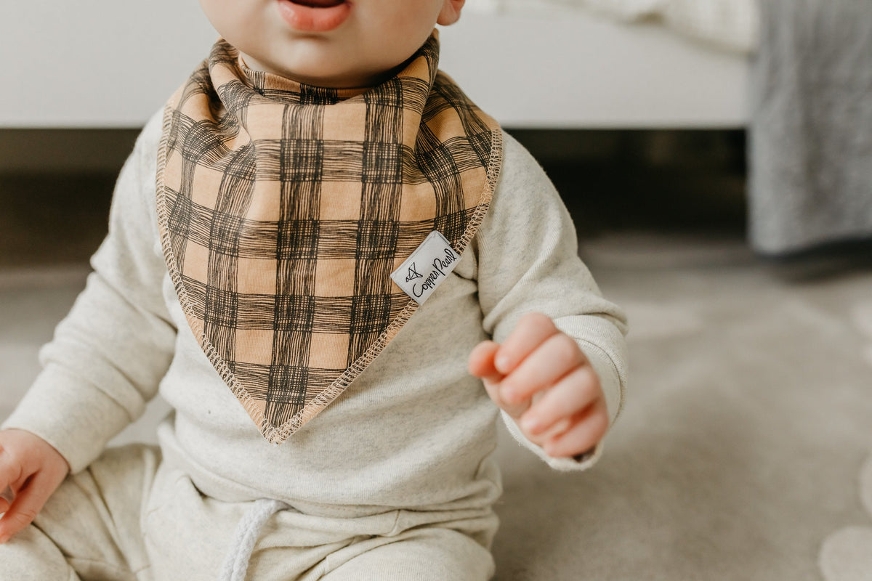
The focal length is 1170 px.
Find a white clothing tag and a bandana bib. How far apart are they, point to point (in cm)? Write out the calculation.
White clothing tag: at (426, 267), depth: about 64.7 cm
Bandana bib: at (309, 221), depth: about 63.1 cm
Difference across the image: about 6.8 cm
Depth difference = 64.7 - 63.1 = 1.6 cm
Distance = sqrt(difference across the image^2 + depth difference^2) = sqrt(6.8^2 + 1.6^2) = 7.0 cm
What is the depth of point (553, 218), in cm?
66.8
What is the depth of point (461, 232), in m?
0.648
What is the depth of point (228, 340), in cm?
64.5
